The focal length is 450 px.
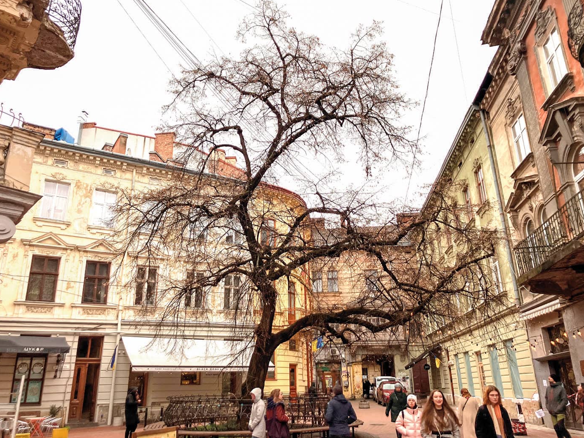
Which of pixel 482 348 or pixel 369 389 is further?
pixel 369 389

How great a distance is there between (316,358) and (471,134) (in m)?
29.8

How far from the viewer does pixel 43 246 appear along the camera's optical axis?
22.0 meters

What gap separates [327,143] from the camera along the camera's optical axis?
1345cm

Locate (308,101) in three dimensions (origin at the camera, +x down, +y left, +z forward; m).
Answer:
(-3.27, -0.46, 12.58)

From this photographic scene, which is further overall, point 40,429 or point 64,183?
point 64,183

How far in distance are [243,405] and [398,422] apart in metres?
5.87

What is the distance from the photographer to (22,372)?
2012 cm

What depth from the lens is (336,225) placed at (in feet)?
42.1

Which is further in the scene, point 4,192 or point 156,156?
point 156,156

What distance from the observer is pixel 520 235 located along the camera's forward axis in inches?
743

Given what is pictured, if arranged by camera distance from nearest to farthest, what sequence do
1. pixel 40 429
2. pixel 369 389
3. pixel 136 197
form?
1. pixel 136 197
2. pixel 40 429
3. pixel 369 389

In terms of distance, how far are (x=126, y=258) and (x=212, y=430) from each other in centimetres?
1389

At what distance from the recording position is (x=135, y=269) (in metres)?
23.4

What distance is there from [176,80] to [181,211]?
391 centimetres

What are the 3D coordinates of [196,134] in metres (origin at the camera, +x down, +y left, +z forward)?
(-2.41, 2.74, 12.88)

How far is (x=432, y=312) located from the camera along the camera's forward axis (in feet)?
40.0

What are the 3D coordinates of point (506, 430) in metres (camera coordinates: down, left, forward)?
(3.00, -3.04, 6.38)

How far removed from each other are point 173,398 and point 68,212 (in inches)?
524

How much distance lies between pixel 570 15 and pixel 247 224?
9988 mm

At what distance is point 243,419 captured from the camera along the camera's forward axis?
12222mm

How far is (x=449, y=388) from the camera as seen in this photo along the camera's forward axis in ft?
111

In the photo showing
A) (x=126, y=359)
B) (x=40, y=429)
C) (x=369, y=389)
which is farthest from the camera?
(x=369, y=389)
